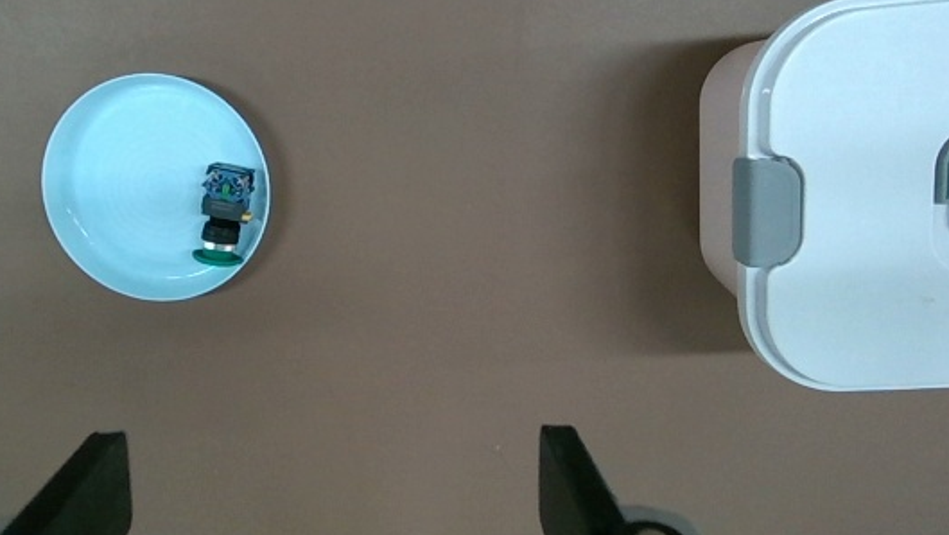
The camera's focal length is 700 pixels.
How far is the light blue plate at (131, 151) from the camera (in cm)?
57.0
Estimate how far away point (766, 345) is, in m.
0.416
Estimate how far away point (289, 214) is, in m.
0.573
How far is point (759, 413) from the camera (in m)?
0.582
